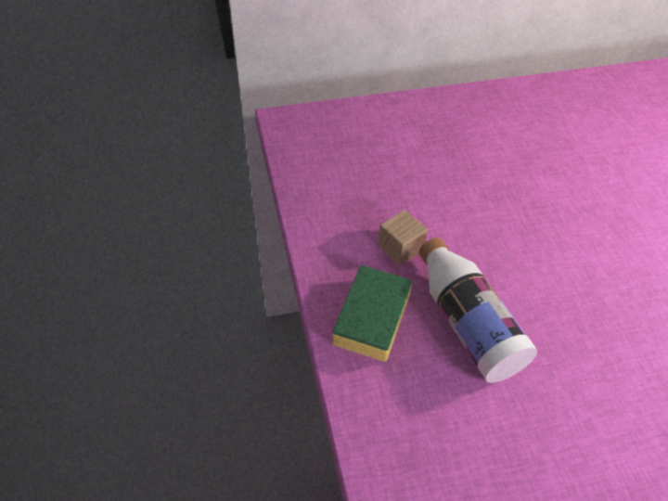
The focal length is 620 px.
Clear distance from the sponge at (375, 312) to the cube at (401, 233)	3.3 cm
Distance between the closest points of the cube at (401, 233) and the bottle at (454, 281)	1.2 cm
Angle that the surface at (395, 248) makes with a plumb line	0 deg
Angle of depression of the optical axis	51 deg
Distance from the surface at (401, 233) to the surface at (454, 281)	9.0 cm
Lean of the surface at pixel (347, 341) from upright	1 deg
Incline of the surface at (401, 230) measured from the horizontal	0 deg
